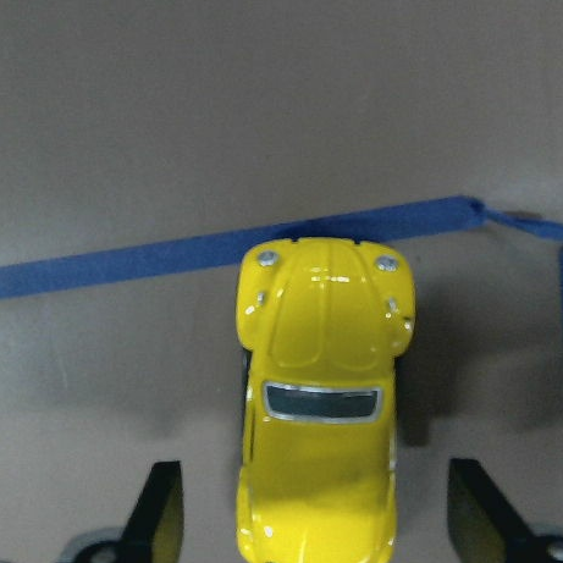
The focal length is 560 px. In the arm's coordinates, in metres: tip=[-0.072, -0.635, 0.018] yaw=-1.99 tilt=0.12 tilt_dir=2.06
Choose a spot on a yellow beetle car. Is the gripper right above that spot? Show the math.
Yellow beetle car: at (325, 304)
Where the gripper would land: (319, 478)
Error right in the image ~ 0.001 m
Error up in the image ~ 0.051 m
Image right, in the arm's axes = (cos(yaw), sin(yaw)) = (cos(-1.99), sin(-1.99)) = (-0.407, -0.913)
Image up, in the arm's axes = (-sin(yaw), cos(yaw)) = (0.913, -0.407)
Move = error right * image right + error up * image up = 0.001 * (-0.407, -0.913) + 0.051 * (0.913, -0.407) = (0.046, -0.022) m
Target = tip + move = (-0.072, -0.635) + (0.046, -0.022) = (-0.026, -0.657) m
Distance to move = sqrt(0.046**2 + (-0.022)**2) = 0.051 m
Lined up (within 0.02 m)? 0.051 >= 0.02, so no
